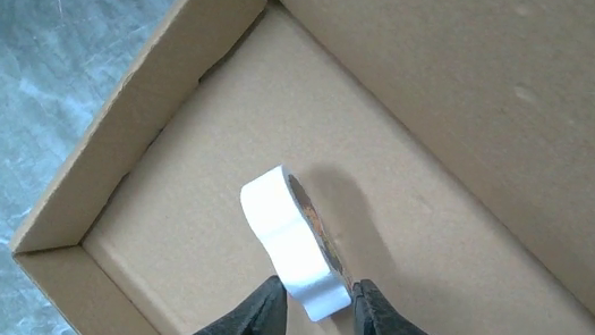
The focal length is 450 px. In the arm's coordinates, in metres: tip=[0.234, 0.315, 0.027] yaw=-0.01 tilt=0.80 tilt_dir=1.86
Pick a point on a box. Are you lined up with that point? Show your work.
Box: at (485, 75)
Where the gripper would land if lowered straight down: (327, 282)
Gap right in the picture ≈ 0.046 m
Gap up in the picture ≈ 0.056 m
Picture right, in the arm's axes = (cos(yaw), sin(yaw)) = (cos(-0.01), sin(-0.01)) = (1.000, -0.010)
Picture up, in the arm's axes = (-sin(yaw), cos(yaw)) = (0.010, 1.000)
Move = gap right × picture right + gap up × picture up = 0.046 × (1.000, -0.010) + 0.056 × (0.010, 1.000) = (0.047, 0.056) m
New position = tip + move = (0.234, 0.315) + (0.047, 0.056) = (0.281, 0.371) m
Length of the move = √(0.047² + 0.056²) = 0.073 m
Lined up (within 0.02 m)? 0.073 ≥ 0.02, so no
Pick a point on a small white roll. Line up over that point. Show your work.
Small white roll: at (281, 217)
Where the gripper would land if lowered straight down: (327, 282)
Gap right in the picture ≈ -0.008 m
Gap up in the picture ≈ 0.023 m
Picture right, in the arm's axes = (cos(yaw), sin(yaw)) = (cos(-0.01), sin(-0.01)) = (1.000, -0.010)
Picture up, in the arm's axes = (-sin(yaw), cos(yaw)) = (0.010, 1.000)
Move = gap right × picture right + gap up × picture up = -0.008 × (1.000, -0.010) + 0.023 × (0.010, 1.000) = (-0.008, 0.023) m
New position = tip + move = (0.234, 0.315) + (-0.008, 0.023) = (0.226, 0.338) m
Length of the move = √((-0.008)² + 0.023²) = 0.024 m
Already lined up (within 0.02 m)? 0.024 ≥ 0.02, so no
